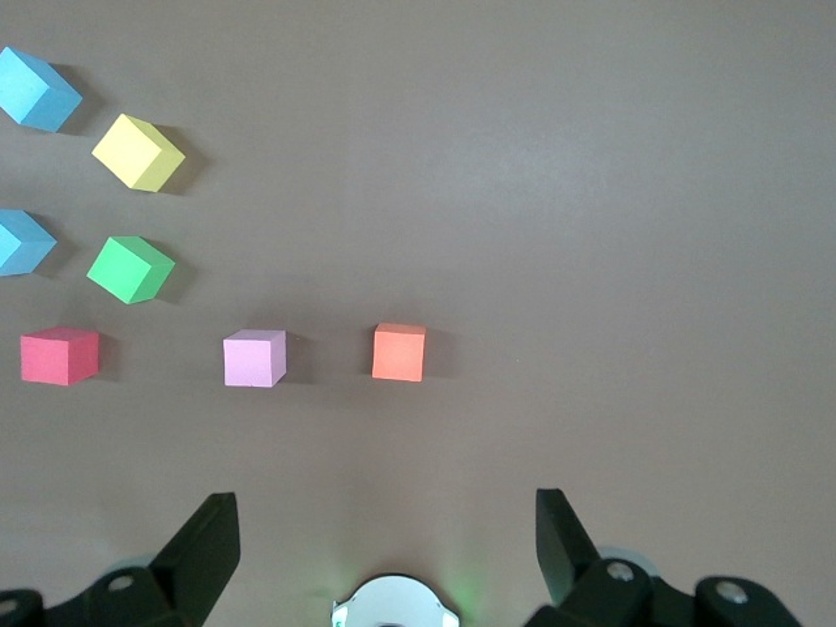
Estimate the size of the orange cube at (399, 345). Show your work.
True size ~ 6.9 cm
Opposite edges: (396, 379), (401, 324)
Apparent size = sqrt((401 - 396)**2 + (379 - 324)**2) = 55 px
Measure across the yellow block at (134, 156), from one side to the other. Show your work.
True size ~ 7.3 cm
Opposite edges: (118, 176), (158, 131)
Apparent size = sqrt((158 - 118)**2 + (176 - 131)**2) = 60 px
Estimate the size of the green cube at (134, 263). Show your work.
True size ~ 7.7 cm
Opposite edges: (114, 294), (148, 243)
Apparent size = sqrt((148 - 114)**2 + (294 - 243)**2) = 61 px
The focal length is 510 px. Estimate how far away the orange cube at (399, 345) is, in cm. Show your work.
Distance = focal length * true size / apparent size = 510 * 6.9 / 55 = 64.0 cm
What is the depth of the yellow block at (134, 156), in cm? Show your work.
Distance = focal length * true size / apparent size = 510 * 7.3 / 60 = 62.0 cm
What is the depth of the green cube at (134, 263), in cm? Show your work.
Distance = focal length * true size / apparent size = 510 * 7.7 / 61 = 64.4 cm
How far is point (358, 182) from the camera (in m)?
0.650
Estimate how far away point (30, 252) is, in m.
0.646
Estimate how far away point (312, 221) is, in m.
0.661
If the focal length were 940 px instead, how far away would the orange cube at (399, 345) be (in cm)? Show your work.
Distance = focal length * true size / apparent size = 940 * 6.9 / 55 = 117.9 cm
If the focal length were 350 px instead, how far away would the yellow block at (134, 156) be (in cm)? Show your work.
Distance = focal length * true size / apparent size = 350 * 7.3 / 60 = 42.6 cm
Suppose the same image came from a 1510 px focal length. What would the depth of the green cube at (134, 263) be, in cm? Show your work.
Distance = focal length * true size / apparent size = 1510 * 7.7 / 61 = 190.6 cm
